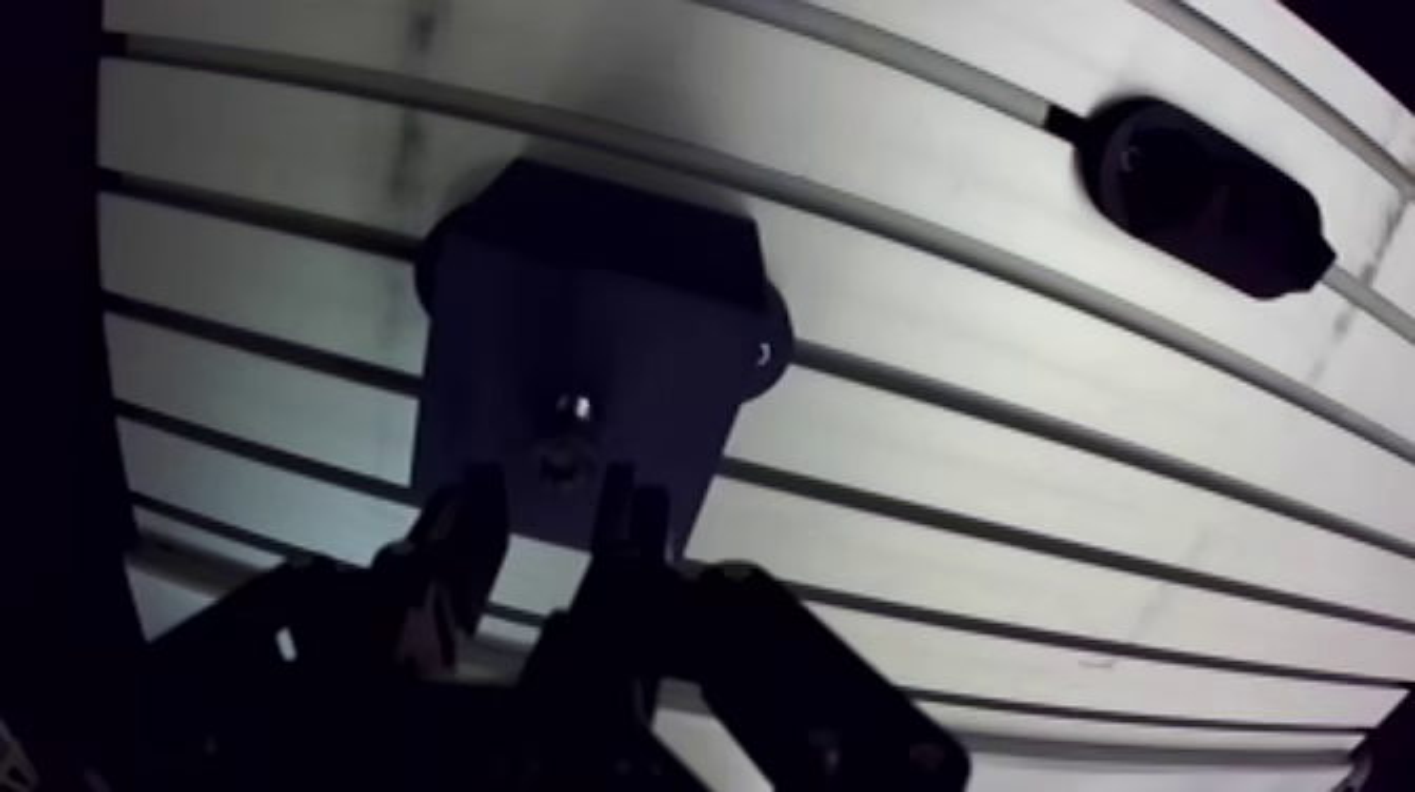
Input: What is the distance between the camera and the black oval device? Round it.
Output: 0.21 metres.
